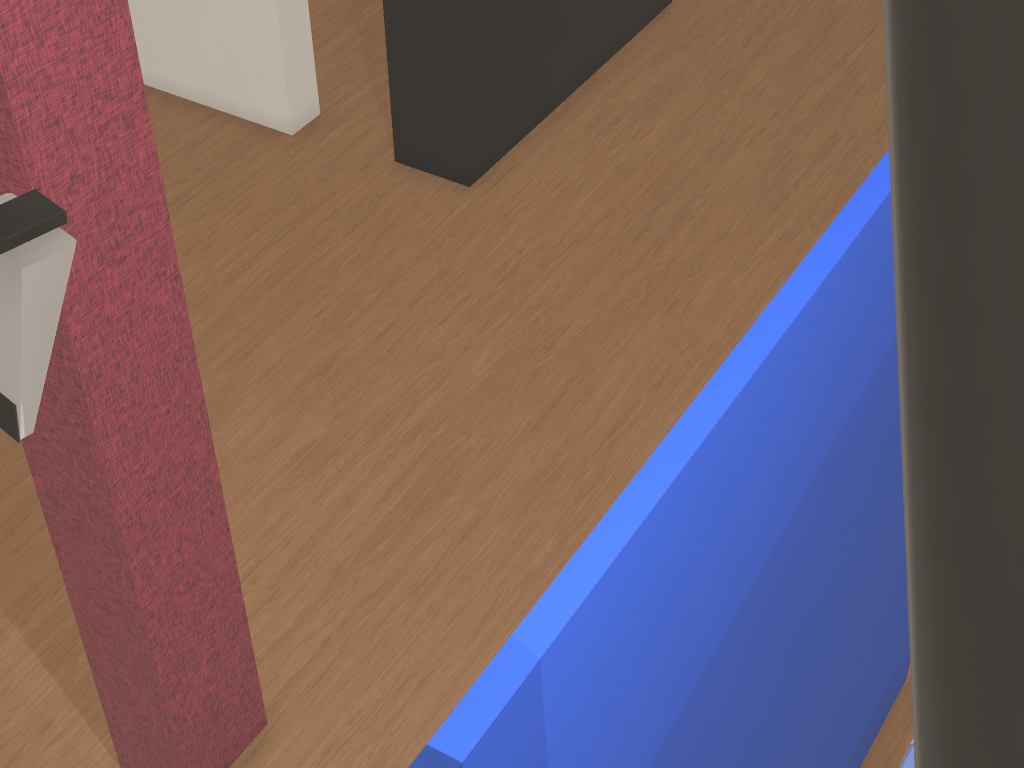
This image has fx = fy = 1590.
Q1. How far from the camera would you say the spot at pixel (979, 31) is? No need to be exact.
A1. Its depth is about 29 cm.

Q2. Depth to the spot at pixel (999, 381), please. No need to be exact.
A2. Somewhere near 33 cm.

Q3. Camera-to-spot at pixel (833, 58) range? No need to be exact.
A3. Close to 324 cm.

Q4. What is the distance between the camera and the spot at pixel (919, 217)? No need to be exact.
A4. Roughly 33 cm from the viewpoint.

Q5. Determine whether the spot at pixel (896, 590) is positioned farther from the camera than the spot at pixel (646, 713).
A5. yes

